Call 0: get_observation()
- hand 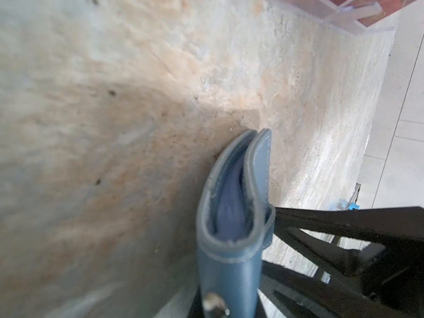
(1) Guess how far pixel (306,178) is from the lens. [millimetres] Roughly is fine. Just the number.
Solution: 209
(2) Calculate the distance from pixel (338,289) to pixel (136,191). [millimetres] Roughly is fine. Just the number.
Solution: 89
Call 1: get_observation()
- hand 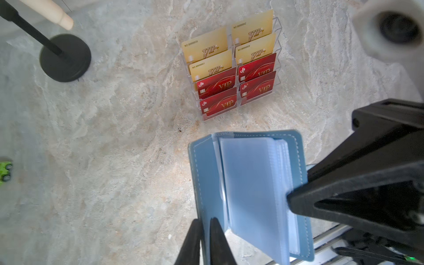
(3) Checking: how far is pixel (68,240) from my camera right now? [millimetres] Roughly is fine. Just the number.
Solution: 315
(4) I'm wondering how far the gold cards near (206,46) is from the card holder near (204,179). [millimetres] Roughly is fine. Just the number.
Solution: 254
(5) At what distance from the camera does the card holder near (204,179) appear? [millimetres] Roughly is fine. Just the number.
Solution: 109
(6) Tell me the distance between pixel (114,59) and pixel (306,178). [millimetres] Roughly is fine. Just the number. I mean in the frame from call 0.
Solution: 194
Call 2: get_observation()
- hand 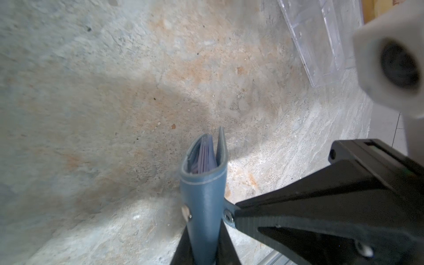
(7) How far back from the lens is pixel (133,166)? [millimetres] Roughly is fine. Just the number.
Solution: 111
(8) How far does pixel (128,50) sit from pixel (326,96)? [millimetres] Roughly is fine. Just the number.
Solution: 315
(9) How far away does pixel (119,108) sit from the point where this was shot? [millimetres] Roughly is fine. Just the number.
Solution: 101
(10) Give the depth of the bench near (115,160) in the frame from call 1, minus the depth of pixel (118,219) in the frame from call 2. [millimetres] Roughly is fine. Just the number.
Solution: 230
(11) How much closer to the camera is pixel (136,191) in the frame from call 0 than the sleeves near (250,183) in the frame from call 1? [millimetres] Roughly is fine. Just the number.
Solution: 46
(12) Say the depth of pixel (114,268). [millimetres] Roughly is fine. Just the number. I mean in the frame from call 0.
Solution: 72
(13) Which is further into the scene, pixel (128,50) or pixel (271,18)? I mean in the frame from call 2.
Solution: pixel (271,18)
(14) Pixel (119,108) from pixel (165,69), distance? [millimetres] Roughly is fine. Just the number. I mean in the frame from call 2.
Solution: 43
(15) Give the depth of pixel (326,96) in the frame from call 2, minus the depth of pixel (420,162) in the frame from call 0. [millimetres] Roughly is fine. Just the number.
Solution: -252
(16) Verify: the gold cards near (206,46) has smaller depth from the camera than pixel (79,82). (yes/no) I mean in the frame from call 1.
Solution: Yes.
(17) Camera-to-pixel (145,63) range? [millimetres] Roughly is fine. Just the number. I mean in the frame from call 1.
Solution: 378
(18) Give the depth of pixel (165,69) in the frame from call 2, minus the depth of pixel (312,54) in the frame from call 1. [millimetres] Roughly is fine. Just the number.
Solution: -275
